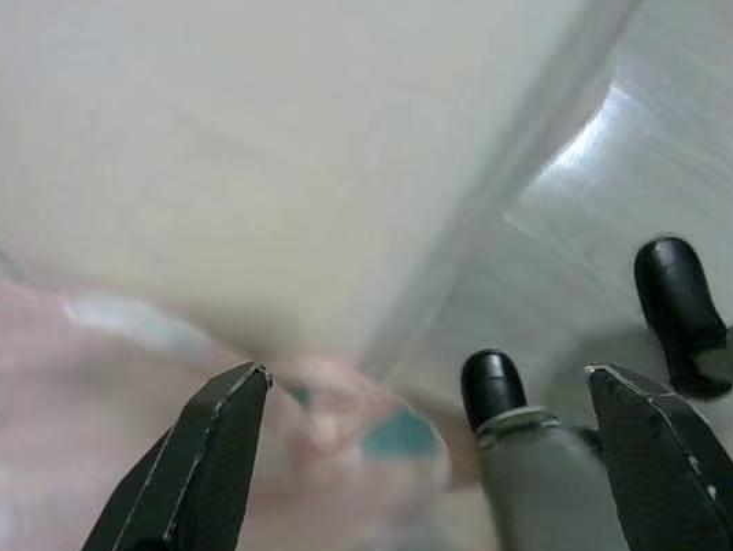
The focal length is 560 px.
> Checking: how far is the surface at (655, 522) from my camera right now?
About 3.2 inches from the camera.
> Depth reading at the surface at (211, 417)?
About 3.4 inches.
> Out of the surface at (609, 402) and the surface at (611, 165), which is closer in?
Pretty sure it's the surface at (609, 402).
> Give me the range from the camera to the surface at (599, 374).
The surface at (599, 374) sits about 4.2 inches away.
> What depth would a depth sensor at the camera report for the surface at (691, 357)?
The surface at (691, 357) sits about 24.1 inches away.
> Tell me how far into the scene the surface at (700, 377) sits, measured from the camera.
Close to 24.1 inches.
